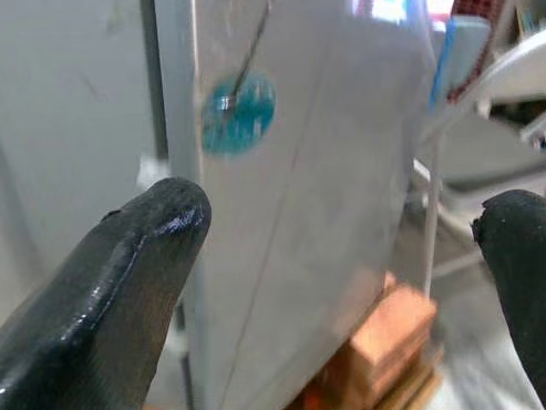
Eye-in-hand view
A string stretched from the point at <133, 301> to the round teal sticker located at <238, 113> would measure 28 cm.
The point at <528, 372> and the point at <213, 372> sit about 44 cm from each other.
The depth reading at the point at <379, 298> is 86 cm.
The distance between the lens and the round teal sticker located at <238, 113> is 34 cm.
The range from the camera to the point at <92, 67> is 35 cm.
